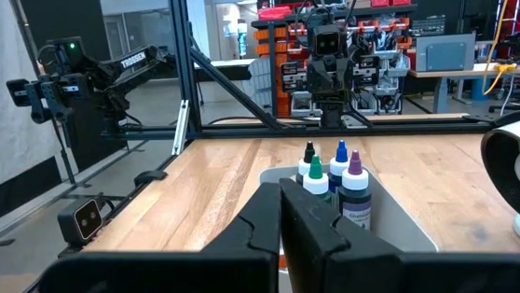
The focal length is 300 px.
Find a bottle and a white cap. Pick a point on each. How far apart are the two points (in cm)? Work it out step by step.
Bottle: at (354, 196), depth ≈ 32.5 cm
White cap: at (315, 184), depth ≈ 32.2 cm
Gap across the image ≈ 4.5 cm
Depth gap = 32.5 - 32.2 = 0.3 cm
Distance = sqrt(gap across the image^2 + depth gap^2) = sqrt(4.5^2 + 0.3^2) = 4.5 cm
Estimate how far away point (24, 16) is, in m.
2.082
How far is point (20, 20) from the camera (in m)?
2.093
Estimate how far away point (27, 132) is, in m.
2.146
